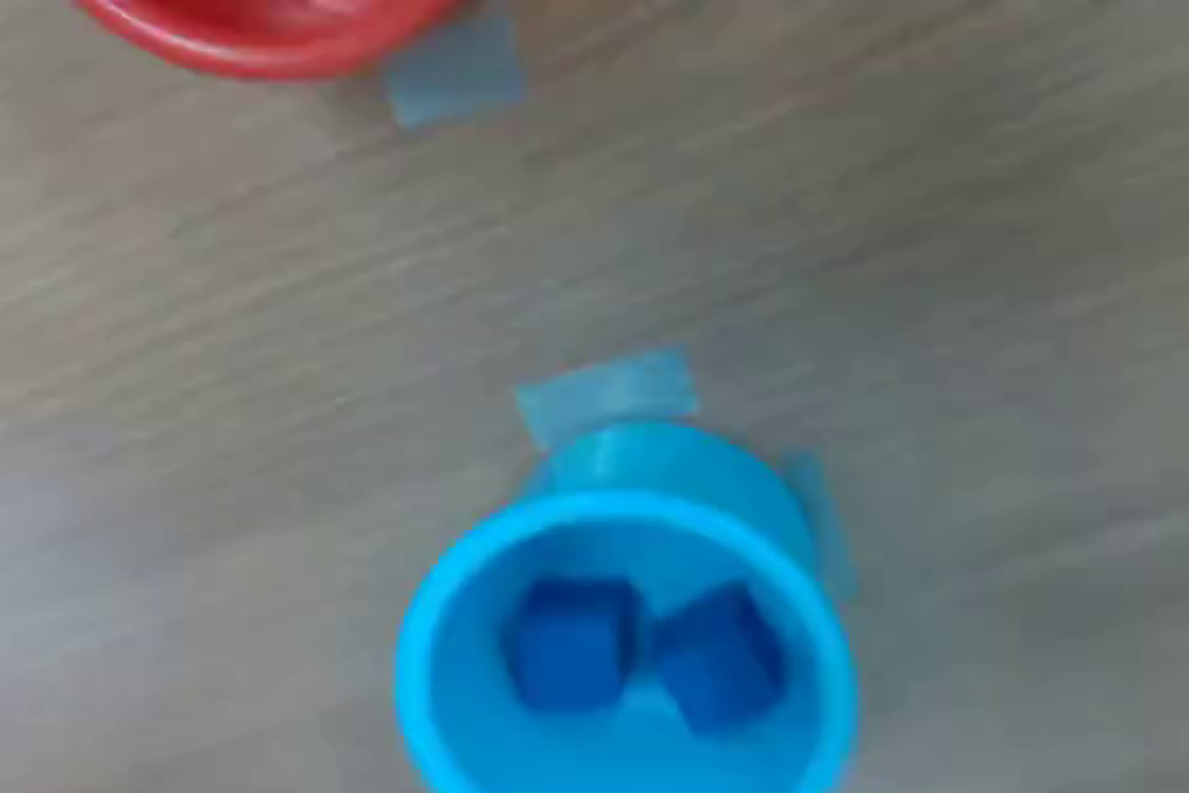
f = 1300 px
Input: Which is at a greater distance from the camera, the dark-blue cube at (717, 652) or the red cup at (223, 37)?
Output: the dark-blue cube
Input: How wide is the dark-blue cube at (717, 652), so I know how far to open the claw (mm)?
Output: 30 millimeters
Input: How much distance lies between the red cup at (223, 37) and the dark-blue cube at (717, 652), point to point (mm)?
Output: 174 millimeters
